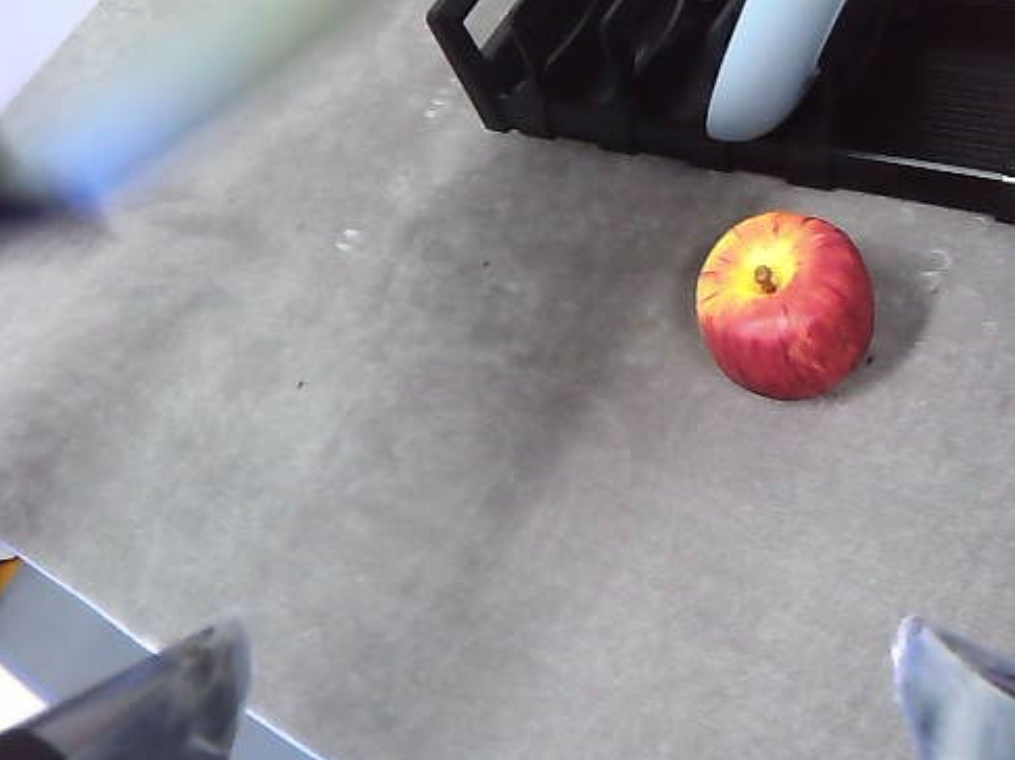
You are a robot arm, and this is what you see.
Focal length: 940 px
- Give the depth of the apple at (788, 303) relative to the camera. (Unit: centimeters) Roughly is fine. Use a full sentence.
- From the lens, the apple at (788, 303) is about 36 cm away.
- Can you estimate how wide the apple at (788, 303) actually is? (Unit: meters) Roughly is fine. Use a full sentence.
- For the apple at (788, 303), the width is 0.07 m.
